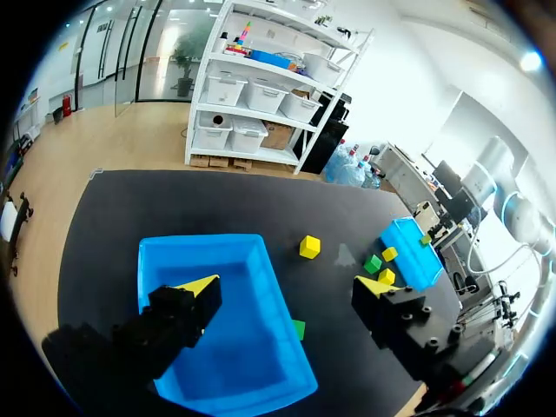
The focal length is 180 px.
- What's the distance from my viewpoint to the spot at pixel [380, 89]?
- 186 centimetres
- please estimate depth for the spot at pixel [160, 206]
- 29 centimetres
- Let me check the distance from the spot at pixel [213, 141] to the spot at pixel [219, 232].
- 129 centimetres
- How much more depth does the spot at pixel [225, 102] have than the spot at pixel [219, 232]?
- 82 centimetres
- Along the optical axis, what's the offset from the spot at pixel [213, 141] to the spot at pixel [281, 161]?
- 37 centimetres
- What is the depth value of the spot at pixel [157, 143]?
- 139 centimetres
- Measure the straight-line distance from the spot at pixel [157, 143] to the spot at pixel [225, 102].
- 87 centimetres
